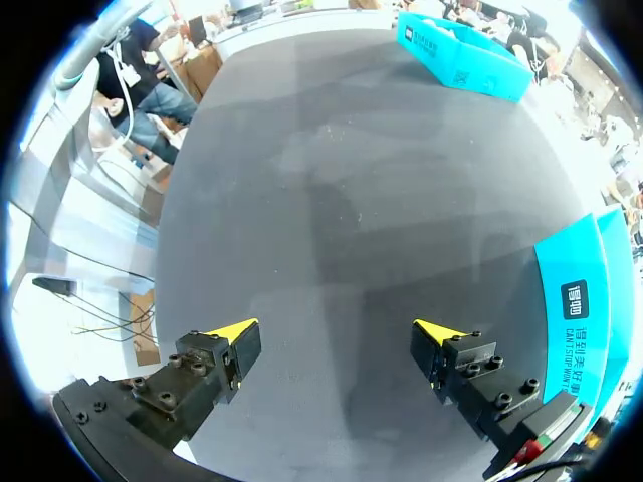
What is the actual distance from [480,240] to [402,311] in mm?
153

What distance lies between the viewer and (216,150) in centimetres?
33.3

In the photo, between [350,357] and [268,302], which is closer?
[350,357]

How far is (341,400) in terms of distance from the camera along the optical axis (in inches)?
8.14

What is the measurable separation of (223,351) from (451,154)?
0.382 m

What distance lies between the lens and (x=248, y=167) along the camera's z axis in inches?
12.19

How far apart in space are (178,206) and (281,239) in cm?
23.1

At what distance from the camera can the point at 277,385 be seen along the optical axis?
0.710ft

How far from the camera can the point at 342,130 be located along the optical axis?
1.040 feet

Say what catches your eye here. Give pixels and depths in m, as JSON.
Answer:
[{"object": "table", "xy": [331, 202], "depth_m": 0.279}]

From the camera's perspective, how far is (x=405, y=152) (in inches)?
11.66

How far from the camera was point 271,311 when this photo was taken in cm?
24.4

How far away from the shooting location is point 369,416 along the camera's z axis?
0.197 meters

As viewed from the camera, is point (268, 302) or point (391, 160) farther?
point (391, 160)

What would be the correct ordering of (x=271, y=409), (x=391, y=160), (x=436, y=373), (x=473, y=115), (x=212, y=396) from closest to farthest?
(x=212, y=396) → (x=436, y=373) → (x=271, y=409) → (x=391, y=160) → (x=473, y=115)

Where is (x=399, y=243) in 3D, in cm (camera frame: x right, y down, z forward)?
(7.9, -0.4, 25.6)

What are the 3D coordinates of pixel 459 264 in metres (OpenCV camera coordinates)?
(0.161, 0.023, 0.242)

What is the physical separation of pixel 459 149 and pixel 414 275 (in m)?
0.244
